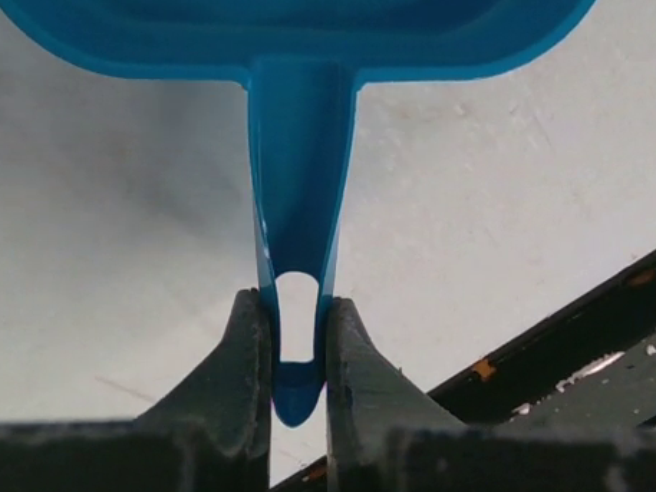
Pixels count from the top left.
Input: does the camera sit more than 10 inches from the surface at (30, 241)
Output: No
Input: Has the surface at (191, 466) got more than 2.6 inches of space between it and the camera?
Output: No
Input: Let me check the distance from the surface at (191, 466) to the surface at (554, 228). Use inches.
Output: ~6.3 inches
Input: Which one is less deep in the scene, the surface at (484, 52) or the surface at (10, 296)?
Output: The surface at (484, 52)
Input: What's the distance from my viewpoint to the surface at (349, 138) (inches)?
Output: ~4.6 inches
